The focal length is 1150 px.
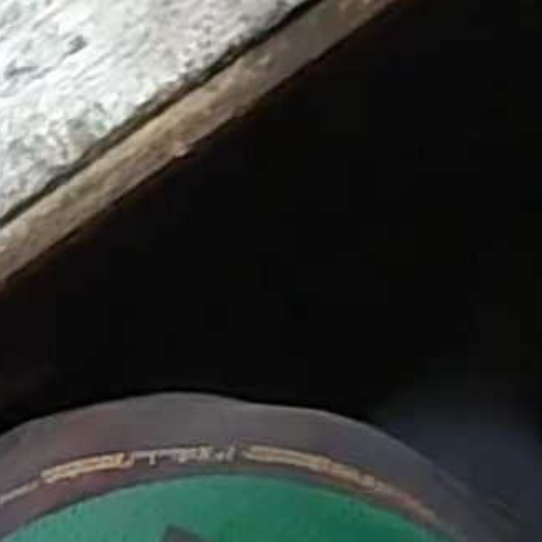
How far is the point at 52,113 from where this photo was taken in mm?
578

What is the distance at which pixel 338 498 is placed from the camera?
36.5 cm

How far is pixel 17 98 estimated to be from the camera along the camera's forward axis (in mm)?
578

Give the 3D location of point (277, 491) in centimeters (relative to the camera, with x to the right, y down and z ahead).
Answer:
(0.1, 6.7, 36.4)

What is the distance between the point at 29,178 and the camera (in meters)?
0.580

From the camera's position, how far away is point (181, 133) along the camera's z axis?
582 millimetres

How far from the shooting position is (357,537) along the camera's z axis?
34.3 cm

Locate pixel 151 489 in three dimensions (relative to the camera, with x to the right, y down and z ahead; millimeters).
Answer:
(-37, 67, 364)

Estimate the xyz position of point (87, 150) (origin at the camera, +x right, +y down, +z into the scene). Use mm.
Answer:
(-94, -61, 580)

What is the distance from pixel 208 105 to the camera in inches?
22.82

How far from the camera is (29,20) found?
1.894 feet

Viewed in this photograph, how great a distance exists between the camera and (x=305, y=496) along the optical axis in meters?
0.363
